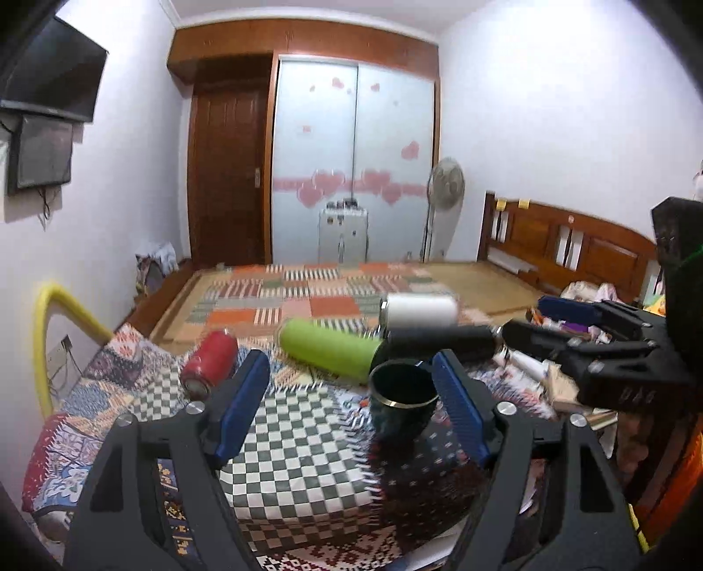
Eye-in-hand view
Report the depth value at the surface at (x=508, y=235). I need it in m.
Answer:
About 1.553 m
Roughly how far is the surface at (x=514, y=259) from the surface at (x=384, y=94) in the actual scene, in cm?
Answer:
About 177.5 cm
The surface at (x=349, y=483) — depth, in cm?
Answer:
About 21.3 cm
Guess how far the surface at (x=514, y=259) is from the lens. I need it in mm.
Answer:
About 1526 mm
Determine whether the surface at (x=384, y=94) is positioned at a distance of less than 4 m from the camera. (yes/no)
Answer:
Yes
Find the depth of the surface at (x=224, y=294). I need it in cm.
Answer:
About 109.1 cm
